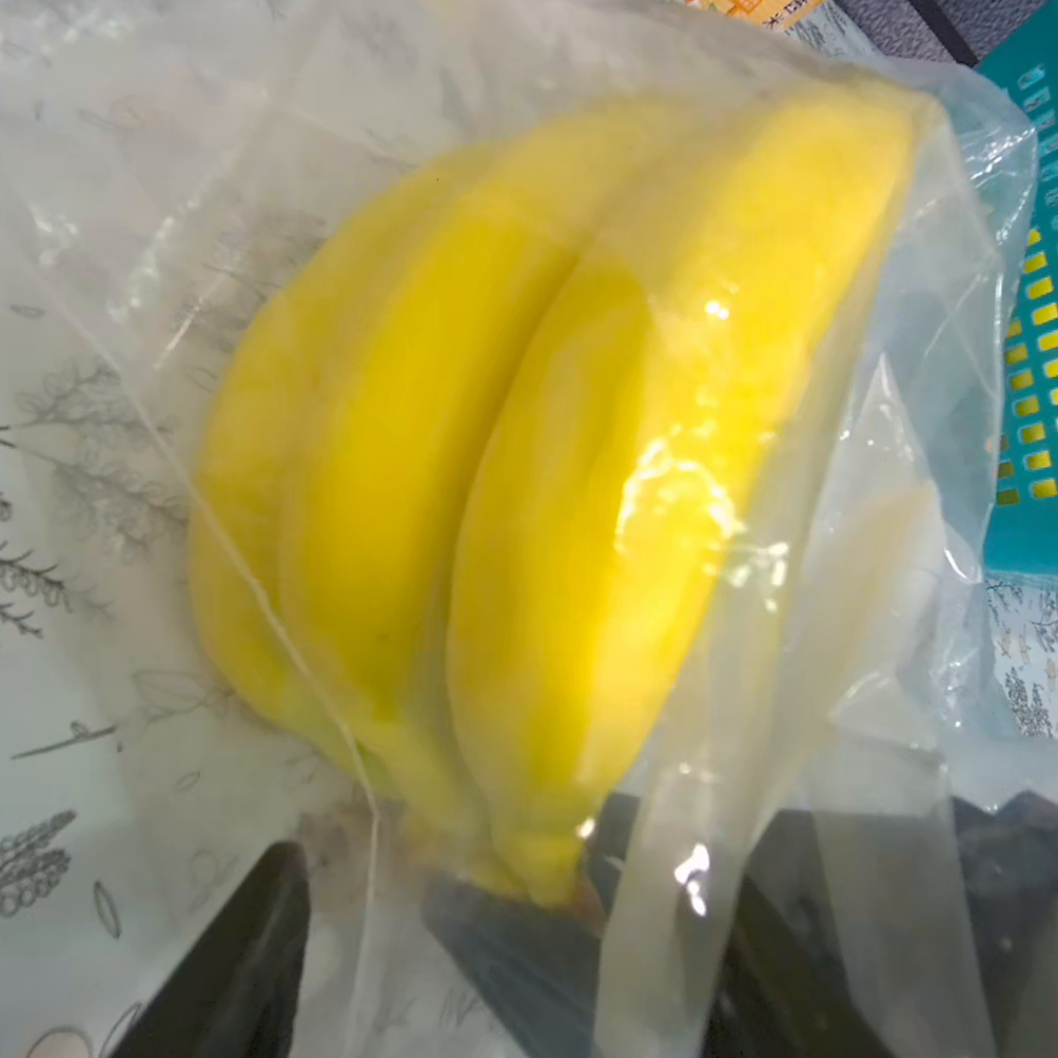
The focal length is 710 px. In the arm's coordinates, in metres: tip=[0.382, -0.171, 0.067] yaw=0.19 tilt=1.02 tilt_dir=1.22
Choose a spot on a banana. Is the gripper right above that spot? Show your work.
Banana: at (666, 361)
Where the gripper would land: (317, 838)
Offset right in the image ~ -0.015 m, ignoring height (the point only appears right of the landing spot because of the viewpoint)
Offset up in the image ~ 0.047 m
Image right, in the arm's axes = (cos(yaw), sin(yaw)) = (cos(0.19), sin(0.19)) = (0.982, 0.189)
Image up, in the arm's axes = (-sin(yaw), cos(yaw)) = (-0.189, 0.982)
Move = offset right * image right + offset up * image up = -0.015 * (0.982, 0.189) + 0.047 * (-0.189, 0.982) = (-0.024, 0.043) m
Goal = tip + move = (0.382, -0.171) + (-0.024, 0.043) = (0.358, -0.128) m
Distance to move = sqrt((-0.024)**2 + 0.043**2) = 0.049 m
Lined up (within 0.02 m)? 0.049 >= 0.02, so no
